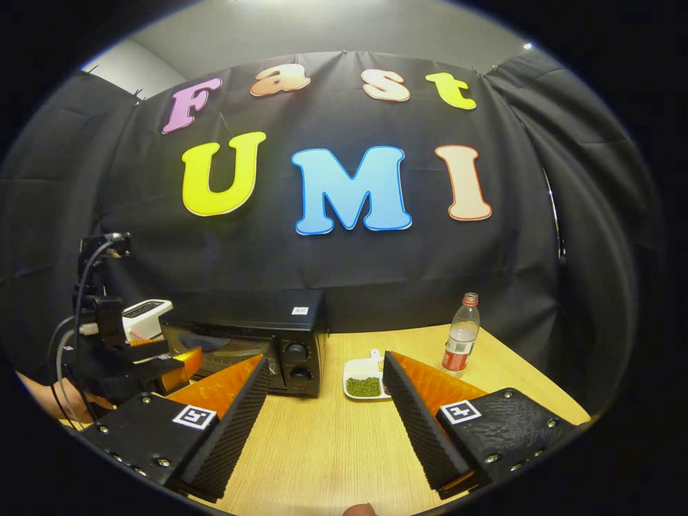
1. distance camera the bottle
Use centimeters. Roughly is fine. Just the number.
39
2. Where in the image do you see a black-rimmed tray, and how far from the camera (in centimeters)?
not in view
3. camera to the oven distance pls
Use centimeters. Roughly is fine. Just the number.
35
